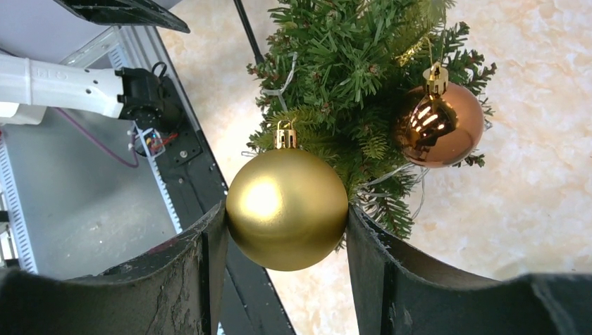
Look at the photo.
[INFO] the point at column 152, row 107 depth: 51.0cm
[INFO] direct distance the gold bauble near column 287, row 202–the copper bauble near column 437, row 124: 8.2cm
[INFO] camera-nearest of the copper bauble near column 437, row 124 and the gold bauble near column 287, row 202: the gold bauble
